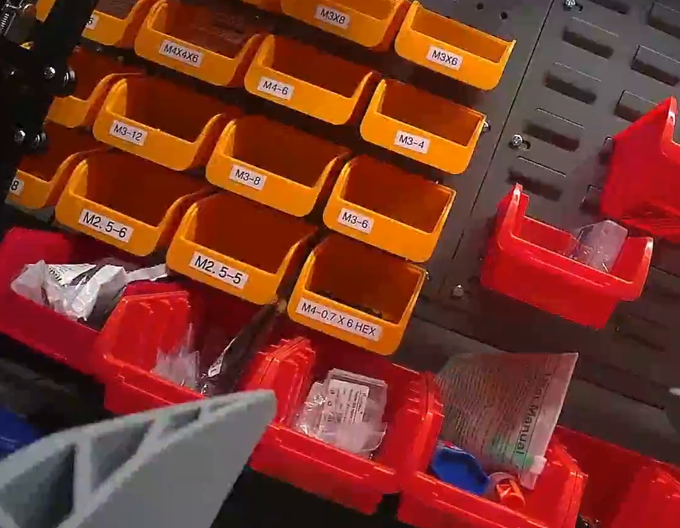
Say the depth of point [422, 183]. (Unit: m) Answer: 0.536
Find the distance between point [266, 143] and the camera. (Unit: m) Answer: 0.542
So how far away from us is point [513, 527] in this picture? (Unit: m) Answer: 0.354
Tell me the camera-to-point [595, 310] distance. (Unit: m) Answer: 0.389
